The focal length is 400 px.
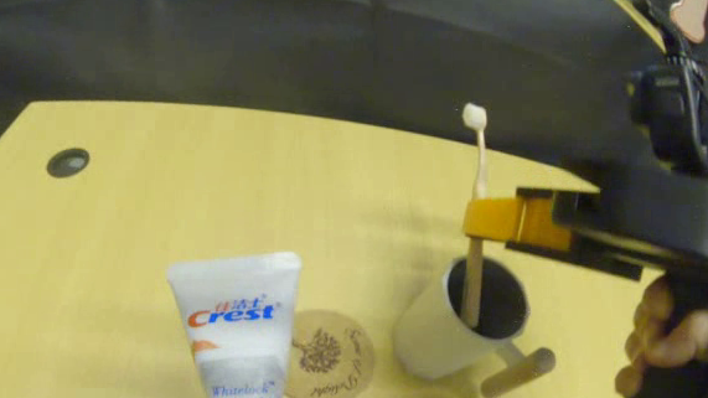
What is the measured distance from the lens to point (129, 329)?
1.029ft

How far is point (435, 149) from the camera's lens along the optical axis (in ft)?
2.088

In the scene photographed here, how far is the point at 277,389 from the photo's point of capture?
0.328ft

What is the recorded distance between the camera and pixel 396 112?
75.3cm

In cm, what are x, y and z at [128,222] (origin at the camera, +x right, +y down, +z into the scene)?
(-25.3, 2.6, 39.6)

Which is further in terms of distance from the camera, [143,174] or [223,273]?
[143,174]

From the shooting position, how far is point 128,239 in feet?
1.248

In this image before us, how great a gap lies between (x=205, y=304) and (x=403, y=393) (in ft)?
1.060

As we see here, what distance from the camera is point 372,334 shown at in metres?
0.385

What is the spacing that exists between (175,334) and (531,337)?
0.409m

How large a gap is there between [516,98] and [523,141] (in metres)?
0.120

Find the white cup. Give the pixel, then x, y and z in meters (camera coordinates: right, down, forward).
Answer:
(451, 329), at (0.087, 0.117, 0.308)

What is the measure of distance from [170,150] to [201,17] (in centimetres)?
29.9

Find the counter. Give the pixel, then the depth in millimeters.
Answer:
(36,326), 278 millimeters

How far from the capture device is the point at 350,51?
659 mm

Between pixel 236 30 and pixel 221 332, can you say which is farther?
pixel 236 30

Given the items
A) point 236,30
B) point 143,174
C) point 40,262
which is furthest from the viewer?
point 236,30

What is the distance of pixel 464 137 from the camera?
794 mm

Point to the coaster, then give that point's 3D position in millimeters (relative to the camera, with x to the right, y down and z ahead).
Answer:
(329, 357), at (-17, 171, 354)

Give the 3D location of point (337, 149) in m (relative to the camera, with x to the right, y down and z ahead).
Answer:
(-0.021, -0.081, 0.572)
